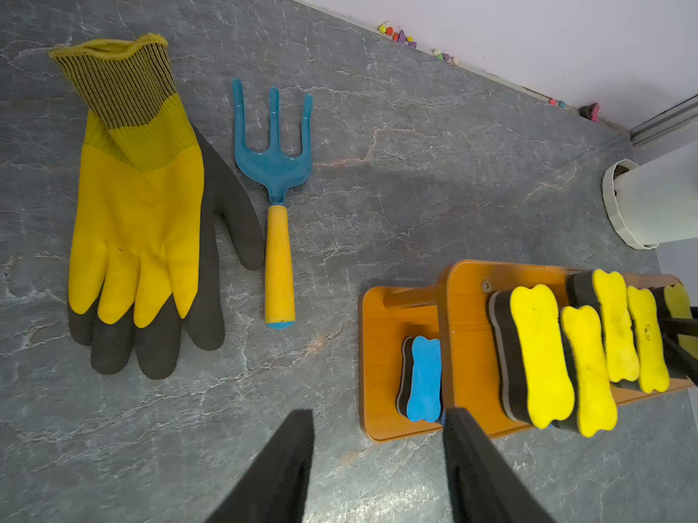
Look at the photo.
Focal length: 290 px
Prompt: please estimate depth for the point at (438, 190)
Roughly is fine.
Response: Approximately 360 mm

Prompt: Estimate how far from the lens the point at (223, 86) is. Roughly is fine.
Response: Approximately 292 mm

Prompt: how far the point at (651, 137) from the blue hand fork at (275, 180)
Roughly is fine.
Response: Approximately 812 mm

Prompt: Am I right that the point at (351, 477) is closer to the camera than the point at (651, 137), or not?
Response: Yes

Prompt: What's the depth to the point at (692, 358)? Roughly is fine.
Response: Approximately 190 mm

